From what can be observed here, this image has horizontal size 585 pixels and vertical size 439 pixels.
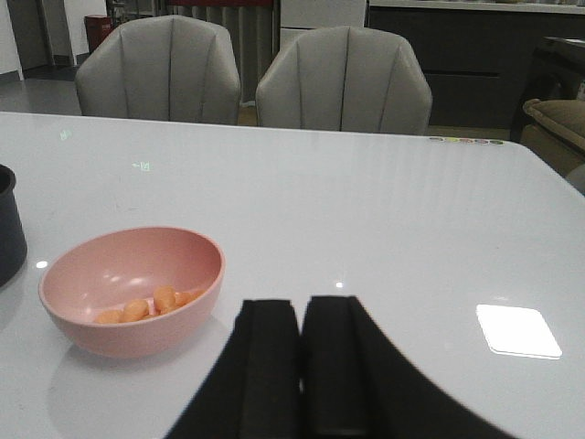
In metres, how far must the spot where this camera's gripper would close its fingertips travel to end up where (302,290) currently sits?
0.31

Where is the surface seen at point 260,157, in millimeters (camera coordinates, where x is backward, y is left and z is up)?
(-750, 50, 85)

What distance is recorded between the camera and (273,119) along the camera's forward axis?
48.45 inches

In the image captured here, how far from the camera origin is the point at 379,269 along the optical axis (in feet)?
1.51

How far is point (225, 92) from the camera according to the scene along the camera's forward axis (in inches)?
49.05

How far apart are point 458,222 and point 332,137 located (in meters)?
0.37

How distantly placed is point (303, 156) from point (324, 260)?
1.056 feet

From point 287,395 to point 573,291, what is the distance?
458 millimetres

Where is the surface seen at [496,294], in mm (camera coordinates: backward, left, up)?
(-430, -196, -82)

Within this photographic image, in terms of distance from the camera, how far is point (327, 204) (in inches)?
23.53

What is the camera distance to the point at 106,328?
0.29 m

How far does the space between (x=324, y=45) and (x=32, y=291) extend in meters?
1.06

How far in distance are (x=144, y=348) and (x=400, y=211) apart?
0.38m

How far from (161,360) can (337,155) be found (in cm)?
51.5

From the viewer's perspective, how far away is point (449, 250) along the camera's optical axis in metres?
0.50

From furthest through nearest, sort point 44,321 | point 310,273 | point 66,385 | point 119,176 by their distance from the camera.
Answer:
point 119,176 > point 310,273 > point 44,321 > point 66,385

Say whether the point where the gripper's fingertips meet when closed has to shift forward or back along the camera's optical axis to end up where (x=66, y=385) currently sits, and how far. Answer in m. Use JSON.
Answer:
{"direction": "forward", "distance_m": 0.201}

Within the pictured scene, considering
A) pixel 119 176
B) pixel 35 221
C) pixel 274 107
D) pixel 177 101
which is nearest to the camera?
pixel 35 221

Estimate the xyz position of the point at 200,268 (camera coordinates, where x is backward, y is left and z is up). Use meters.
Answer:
(-0.389, 0.077, -0.052)

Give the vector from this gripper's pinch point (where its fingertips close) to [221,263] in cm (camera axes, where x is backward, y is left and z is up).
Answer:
(-23.9, 5.7, -1.2)

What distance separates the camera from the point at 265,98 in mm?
1208

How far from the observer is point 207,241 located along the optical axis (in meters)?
0.38

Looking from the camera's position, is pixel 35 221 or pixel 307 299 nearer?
pixel 307 299

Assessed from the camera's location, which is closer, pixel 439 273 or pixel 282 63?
pixel 439 273

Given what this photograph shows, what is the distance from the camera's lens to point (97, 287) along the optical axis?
36.2 cm

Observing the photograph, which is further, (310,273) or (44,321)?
(310,273)

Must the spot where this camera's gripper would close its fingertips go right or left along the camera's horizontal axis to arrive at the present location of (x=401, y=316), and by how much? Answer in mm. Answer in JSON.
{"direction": "right", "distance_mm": 95}
